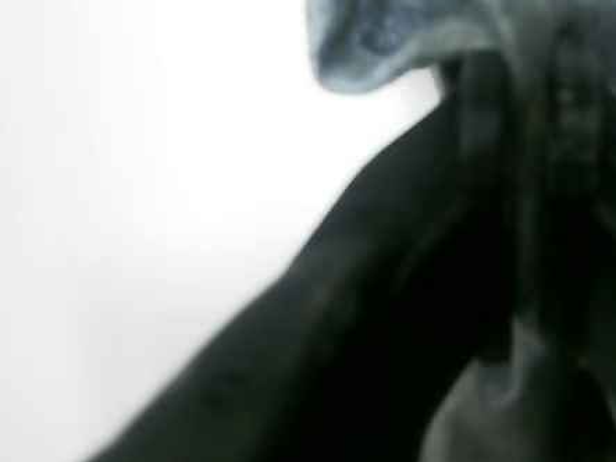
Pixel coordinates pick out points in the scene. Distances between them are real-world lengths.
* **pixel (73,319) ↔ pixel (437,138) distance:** 138 mm
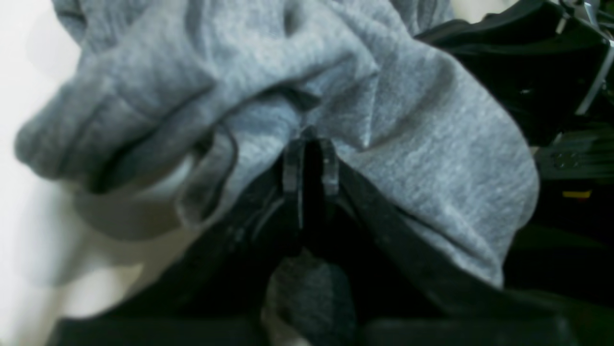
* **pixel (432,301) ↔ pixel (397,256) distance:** 13 mm
